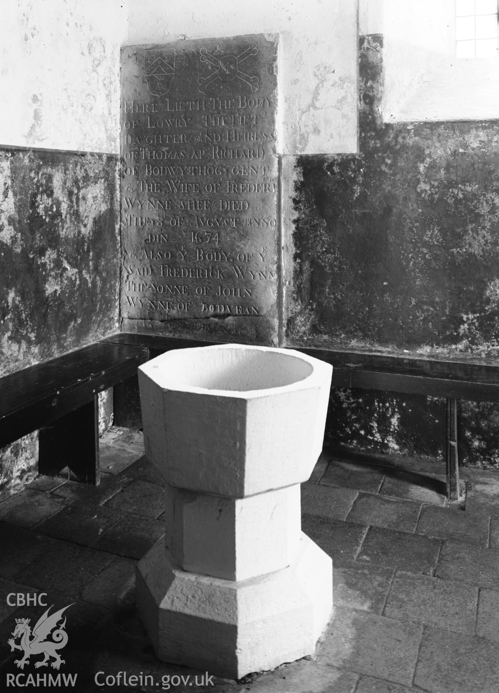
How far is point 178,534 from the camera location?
2479mm

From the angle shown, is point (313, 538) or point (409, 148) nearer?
point (313, 538)

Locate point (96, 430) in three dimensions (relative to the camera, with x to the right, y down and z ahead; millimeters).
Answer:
(-872, 482, 3902)

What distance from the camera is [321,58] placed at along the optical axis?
4062 millimetres

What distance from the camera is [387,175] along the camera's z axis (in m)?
4.04

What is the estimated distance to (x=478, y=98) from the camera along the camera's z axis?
3.98m

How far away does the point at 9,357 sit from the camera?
360 cm

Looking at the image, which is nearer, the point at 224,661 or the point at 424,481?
the point at 224,661

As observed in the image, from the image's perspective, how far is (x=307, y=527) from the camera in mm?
3426

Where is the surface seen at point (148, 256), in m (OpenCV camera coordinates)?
(-0.67, -0.60, 4.52)

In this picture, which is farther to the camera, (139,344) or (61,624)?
(139,344)

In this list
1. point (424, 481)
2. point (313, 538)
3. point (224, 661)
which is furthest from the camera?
point (424, 481)

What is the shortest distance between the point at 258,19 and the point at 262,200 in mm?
1080

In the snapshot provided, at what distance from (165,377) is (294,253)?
6.88ft

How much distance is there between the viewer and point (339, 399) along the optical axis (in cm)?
436

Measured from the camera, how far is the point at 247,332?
441 cm

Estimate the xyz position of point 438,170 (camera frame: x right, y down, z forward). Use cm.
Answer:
(109, -102, 395)

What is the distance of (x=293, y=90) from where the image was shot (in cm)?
415

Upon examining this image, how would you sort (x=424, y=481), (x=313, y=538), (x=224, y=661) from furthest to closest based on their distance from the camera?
(x=424, y=481) > (x=313, y=538) > (x=224, y=661)

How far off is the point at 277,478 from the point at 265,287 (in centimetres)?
217

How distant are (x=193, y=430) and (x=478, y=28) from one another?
139 inches

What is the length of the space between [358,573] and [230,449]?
45.0 inches

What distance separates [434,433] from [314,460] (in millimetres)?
1964
